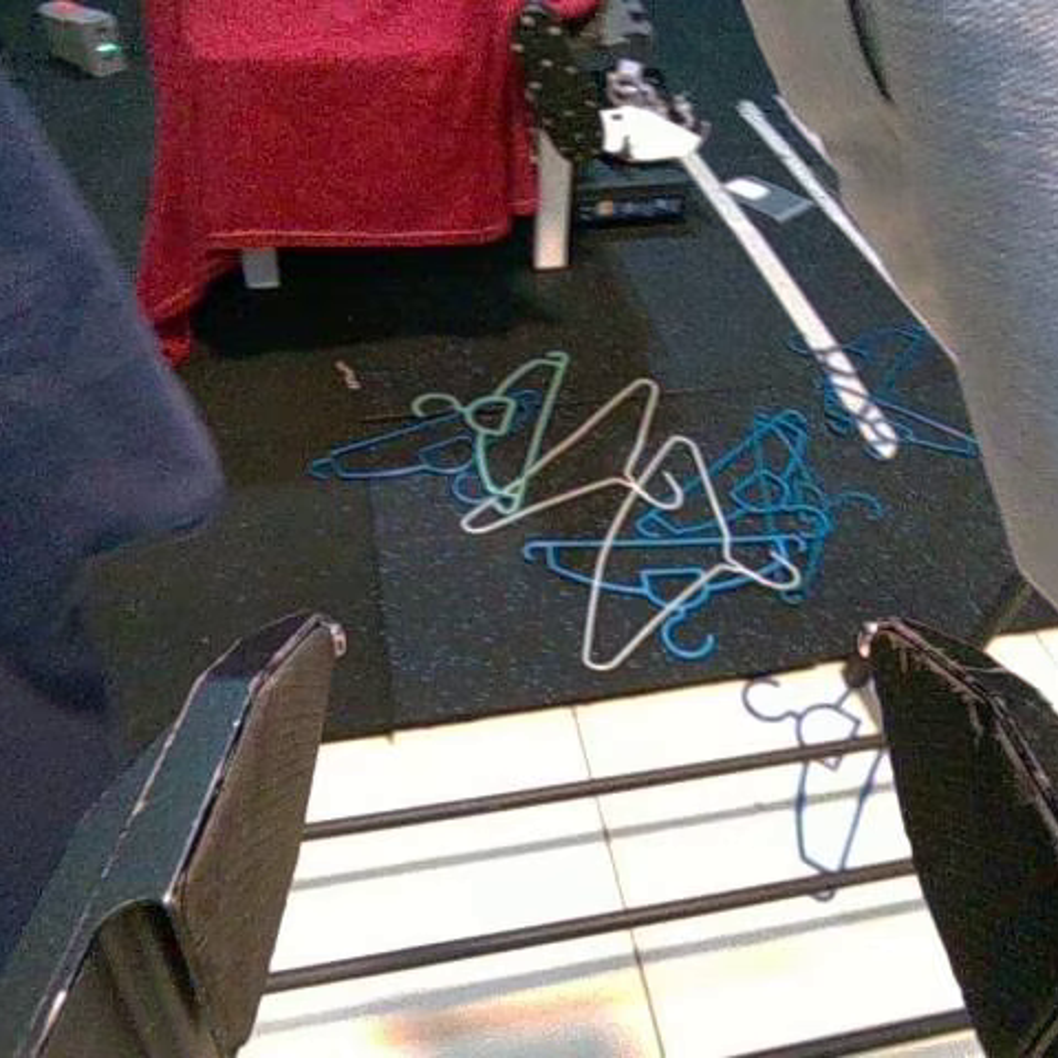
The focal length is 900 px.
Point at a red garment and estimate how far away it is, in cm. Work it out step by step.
Location: (318, 122)
Edges: (153, 181), (534, 181)
Apparent size = 534 - 153 = 381 px
Physical size ≈ 46.7 cm
Distance from the camera = focal length × physical size / apparent size = 900 × 46.7 / 381 = 110.3 cm
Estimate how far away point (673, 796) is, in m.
0.86
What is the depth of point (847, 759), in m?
0.90
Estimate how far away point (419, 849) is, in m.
0.81
